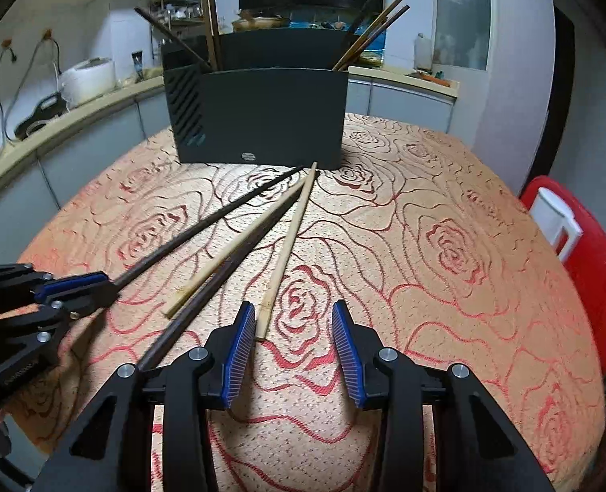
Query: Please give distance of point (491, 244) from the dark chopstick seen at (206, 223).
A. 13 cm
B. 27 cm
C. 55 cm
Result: B
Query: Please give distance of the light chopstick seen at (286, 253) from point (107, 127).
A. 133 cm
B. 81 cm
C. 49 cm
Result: B
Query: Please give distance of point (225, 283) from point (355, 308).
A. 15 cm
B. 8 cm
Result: B
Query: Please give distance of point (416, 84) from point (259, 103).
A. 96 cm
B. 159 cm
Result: A
